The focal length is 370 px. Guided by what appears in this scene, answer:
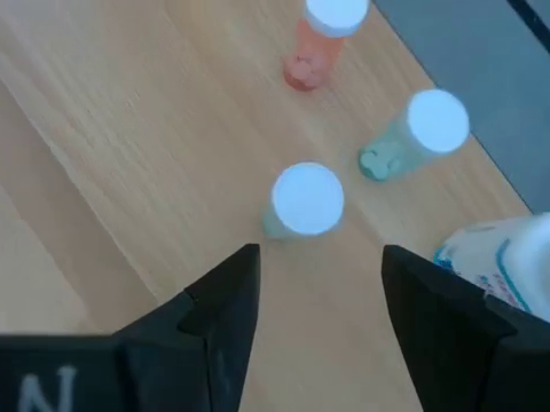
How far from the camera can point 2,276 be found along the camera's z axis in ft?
0.694

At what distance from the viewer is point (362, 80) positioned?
210 millimetres

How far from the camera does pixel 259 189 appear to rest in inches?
7.62

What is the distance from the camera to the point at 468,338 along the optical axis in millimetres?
65

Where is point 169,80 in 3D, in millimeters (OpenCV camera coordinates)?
(-56, -66, 197)

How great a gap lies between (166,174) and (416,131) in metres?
0.120

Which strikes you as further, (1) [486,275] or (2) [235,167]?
(2) [235,167]

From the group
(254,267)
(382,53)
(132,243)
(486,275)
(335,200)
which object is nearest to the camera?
(254,267)

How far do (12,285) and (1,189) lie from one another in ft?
0.184

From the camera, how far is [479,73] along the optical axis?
4.041 ft

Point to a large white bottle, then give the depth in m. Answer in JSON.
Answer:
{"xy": [545, 269], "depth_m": 0.132}

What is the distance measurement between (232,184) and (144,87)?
0.068m

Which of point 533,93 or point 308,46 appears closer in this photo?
point 308,46

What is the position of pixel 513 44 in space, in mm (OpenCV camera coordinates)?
(848, -575, 1274)

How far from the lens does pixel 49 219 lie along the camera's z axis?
220 mm

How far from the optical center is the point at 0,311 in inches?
8.21

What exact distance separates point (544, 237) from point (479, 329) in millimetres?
103

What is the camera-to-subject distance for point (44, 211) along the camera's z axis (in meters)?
0.220
